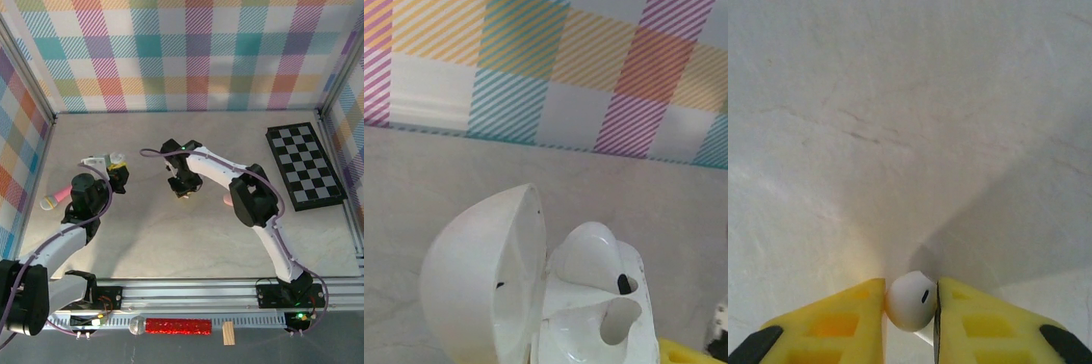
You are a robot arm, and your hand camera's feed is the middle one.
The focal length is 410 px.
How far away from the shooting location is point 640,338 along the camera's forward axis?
0.061 metres

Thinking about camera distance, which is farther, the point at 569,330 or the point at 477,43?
the point at 477,43

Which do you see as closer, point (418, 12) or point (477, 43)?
point (418, 12)

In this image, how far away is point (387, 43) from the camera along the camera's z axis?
450 millimetres

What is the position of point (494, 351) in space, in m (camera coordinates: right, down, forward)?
(-0.007, 0.023, 0.056)

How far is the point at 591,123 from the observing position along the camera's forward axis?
55.7 centimetres

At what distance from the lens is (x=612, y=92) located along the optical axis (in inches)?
21.13

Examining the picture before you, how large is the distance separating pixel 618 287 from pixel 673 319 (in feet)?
1.021

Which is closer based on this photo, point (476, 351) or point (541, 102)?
point (476, 351)

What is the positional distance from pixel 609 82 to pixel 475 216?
1.598ft

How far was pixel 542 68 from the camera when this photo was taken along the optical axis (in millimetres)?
500

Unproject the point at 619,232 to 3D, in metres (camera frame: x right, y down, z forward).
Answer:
(0.079, 0.054, 0.432)

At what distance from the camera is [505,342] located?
60mm

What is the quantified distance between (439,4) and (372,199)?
20.9 centimetres

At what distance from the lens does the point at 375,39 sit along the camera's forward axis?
447 millimetres

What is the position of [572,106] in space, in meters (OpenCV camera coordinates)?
(0.036, -0.097, 0.537)

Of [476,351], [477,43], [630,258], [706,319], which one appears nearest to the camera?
[476,351]

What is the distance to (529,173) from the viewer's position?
0.481m

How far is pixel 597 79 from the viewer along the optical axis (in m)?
0.521

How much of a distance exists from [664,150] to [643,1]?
221mm

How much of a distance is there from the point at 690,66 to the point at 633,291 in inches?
20.58

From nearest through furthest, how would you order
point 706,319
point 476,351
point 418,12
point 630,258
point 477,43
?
point 476,351 < point 630,258 < point 706,319 < point 418,12 < point 477,43
